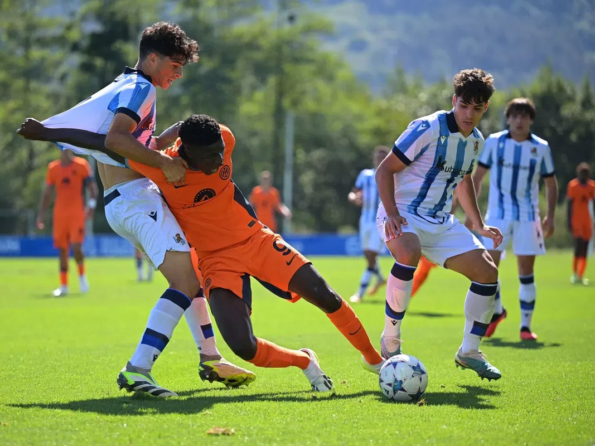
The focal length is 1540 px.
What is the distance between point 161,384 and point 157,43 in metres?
2.62

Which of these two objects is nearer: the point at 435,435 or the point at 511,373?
the point at 435,435

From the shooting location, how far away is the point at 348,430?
8720 mm

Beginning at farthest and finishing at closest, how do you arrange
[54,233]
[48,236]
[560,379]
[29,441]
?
[48,236]
[54,233]
[560,379]
[29,441]

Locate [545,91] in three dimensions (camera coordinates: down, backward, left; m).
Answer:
(-5.17, -60.58, -9.73)

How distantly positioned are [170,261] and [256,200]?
29059 mm

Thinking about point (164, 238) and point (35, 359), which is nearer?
point (164, 238)

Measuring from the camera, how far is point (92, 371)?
1286 centimetres

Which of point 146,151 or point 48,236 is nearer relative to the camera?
point 146,151

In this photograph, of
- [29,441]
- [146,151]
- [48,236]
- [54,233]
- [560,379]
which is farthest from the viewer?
[48,236]

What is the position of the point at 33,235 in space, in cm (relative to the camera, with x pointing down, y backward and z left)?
(59, -7250, 1243)

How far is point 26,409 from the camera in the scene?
9671 mm

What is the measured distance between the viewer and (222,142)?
10685mm

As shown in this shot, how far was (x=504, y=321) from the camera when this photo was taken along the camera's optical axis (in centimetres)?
2233

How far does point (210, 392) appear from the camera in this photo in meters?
11.2

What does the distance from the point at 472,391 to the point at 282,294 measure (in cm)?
158

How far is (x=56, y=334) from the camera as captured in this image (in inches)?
714

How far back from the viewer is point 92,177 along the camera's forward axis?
29886 mm

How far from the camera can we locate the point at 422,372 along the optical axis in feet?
35.2

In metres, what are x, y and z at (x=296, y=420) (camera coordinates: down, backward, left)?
(1.18, -9.22, 0.01)

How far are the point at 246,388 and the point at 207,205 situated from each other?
1467 mm

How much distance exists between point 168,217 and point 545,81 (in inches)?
2146

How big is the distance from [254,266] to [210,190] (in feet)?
2.08
